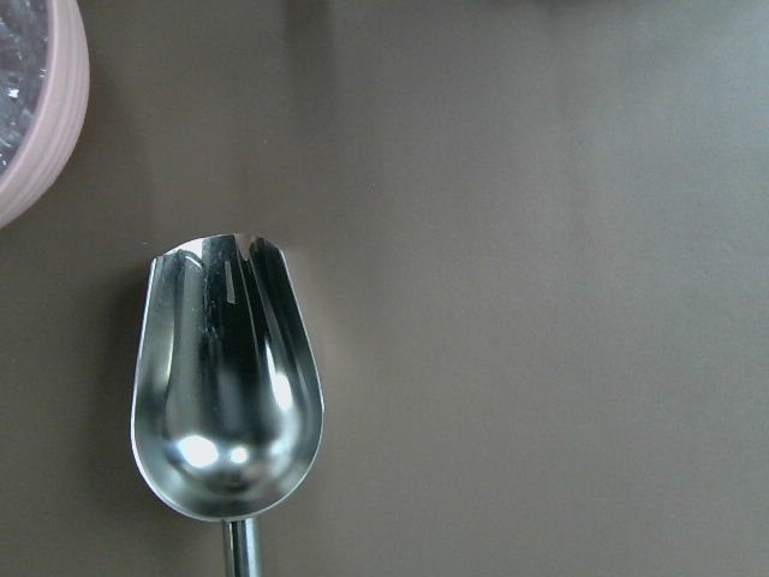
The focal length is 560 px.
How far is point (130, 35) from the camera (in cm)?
30.9
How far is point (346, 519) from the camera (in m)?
0.326
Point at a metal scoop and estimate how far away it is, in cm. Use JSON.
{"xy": [226, 385], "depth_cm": 29.8}
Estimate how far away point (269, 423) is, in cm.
29.9
